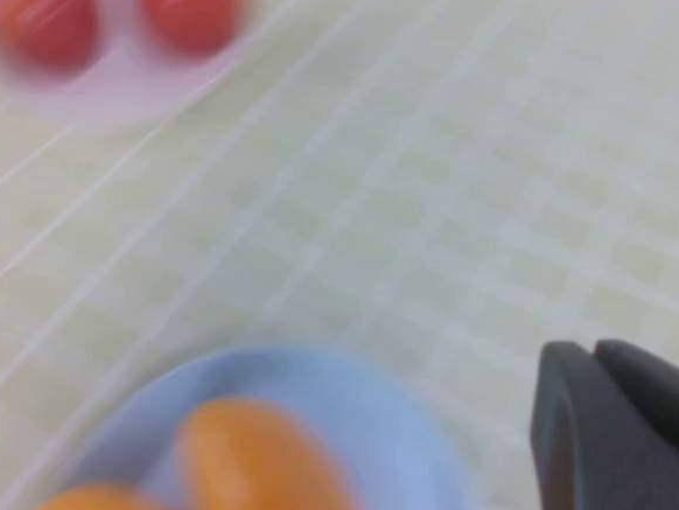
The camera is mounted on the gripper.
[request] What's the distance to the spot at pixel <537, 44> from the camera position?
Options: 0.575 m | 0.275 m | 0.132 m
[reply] 0.575 m
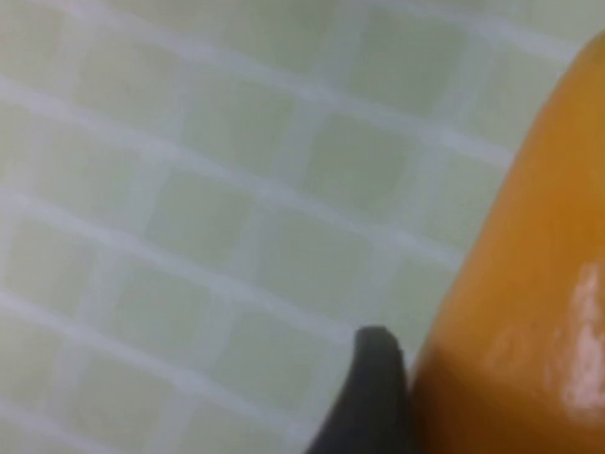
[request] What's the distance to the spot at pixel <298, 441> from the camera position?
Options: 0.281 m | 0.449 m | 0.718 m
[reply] 0.281 m
